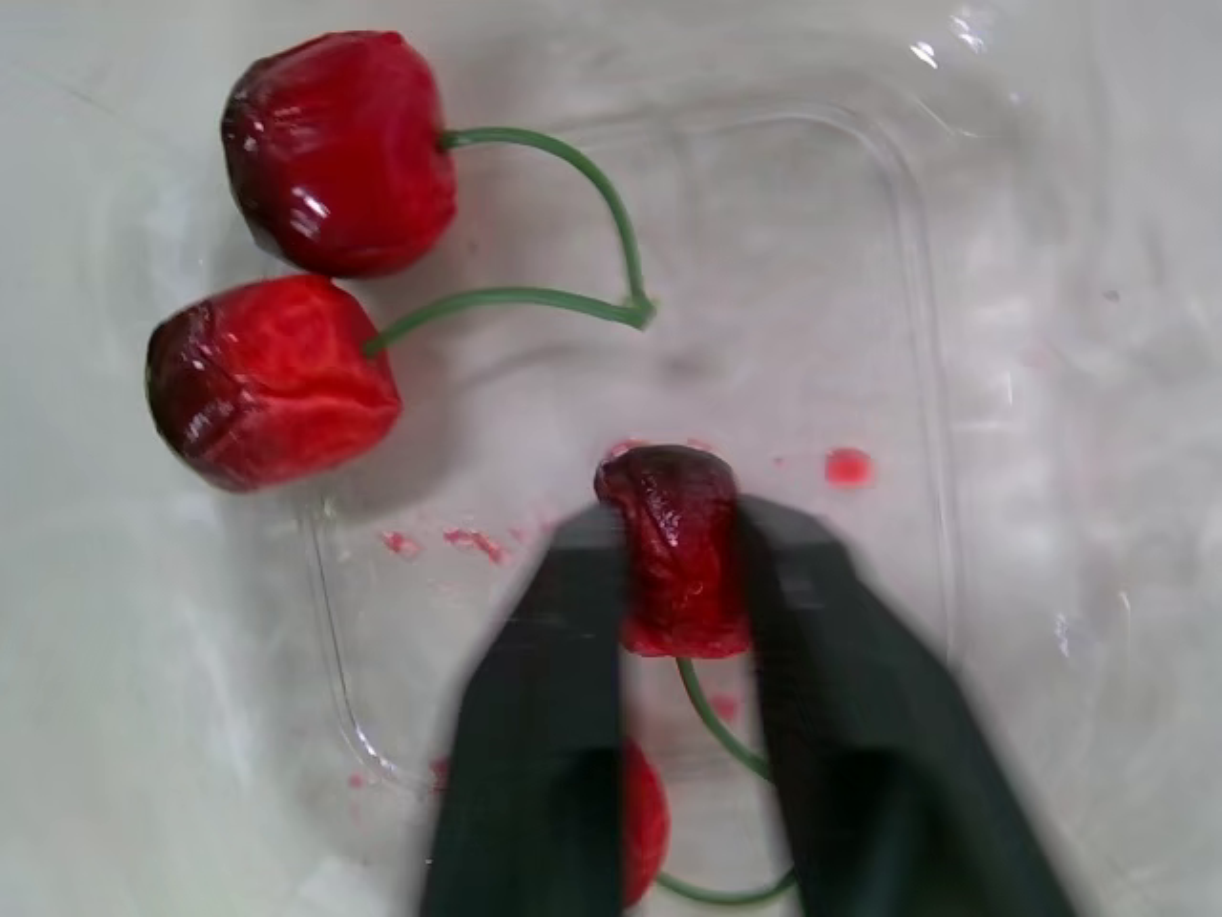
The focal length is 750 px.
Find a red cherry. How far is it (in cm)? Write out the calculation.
Location: (264, 390)
Endpoints: (154, 420), (361, 351)
Apparent span = √((361 − 154)² + (420 − 351)²) = 218 px
Real span ≈ 3.0 cm
Depth = focal length × real span / apparent span = 750 × 3.0 / 218 = 10.3 cm
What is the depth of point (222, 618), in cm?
13.3
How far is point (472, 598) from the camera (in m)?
0.129
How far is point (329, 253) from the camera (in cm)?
10.7
